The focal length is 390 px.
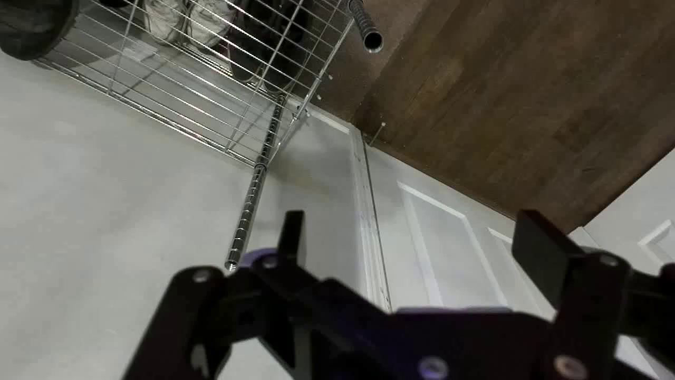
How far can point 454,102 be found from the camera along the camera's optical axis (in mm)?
966

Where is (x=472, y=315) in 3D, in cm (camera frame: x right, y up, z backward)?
(3.3, -3.1, -9.8)

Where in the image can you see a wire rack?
(260, 165)

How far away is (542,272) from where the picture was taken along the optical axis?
5.56 inches

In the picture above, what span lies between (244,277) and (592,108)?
1.12 m

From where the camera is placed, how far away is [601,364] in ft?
0.23

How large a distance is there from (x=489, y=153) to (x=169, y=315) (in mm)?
1055

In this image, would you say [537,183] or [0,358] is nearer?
[0,358]

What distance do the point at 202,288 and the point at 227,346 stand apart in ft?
0.07

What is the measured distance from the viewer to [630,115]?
0.99 m

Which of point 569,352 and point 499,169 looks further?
point 499,169

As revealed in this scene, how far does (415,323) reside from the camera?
0.09m

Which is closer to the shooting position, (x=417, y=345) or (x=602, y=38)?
(x=417, y=345)

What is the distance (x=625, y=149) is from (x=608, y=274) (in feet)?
3.83

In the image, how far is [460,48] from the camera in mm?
900

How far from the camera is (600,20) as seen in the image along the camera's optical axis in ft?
2.86

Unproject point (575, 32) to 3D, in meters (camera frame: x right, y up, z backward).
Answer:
(0.538, 0.363, -0.884)

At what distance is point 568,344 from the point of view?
0.08 m
